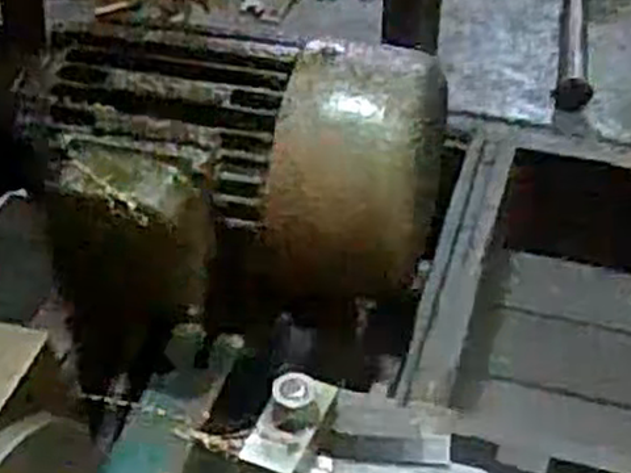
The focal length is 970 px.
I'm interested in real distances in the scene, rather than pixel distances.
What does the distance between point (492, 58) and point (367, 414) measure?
0.498 meters

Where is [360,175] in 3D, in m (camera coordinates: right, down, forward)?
(0.027, -0.037, 0.585)

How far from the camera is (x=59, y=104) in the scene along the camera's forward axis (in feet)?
2.060

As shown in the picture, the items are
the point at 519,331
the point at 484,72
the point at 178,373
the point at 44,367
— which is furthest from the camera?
the point at 484,72

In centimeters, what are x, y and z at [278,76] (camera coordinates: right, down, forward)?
(-2.4, -10.0, 60.7)

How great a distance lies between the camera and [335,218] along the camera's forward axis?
0.588 metres

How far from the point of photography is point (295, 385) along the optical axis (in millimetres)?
431

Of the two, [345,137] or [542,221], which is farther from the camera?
[542,221]

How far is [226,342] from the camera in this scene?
0.679 meters

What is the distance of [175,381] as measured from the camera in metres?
0.646

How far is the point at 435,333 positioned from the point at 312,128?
0.492 feet

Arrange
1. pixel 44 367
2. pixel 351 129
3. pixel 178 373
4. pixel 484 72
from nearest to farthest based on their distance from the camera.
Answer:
pixel 44 367, pixel 351 129, pixel 178 373, pixel 484 72

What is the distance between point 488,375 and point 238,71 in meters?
0.289

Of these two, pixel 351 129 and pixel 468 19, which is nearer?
pixel 351 129

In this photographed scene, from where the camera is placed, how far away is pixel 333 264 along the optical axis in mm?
820

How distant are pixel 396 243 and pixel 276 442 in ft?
0.643

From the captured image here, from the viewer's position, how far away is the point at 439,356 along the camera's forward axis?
59.8 cm

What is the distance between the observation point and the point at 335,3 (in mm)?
959

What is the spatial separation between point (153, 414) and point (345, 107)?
0.762 feet

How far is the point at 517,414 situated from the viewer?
68.6cm

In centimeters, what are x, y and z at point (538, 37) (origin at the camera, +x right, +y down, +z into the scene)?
(20.5, -18.3, 90.3)

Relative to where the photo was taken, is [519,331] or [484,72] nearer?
[519,331]
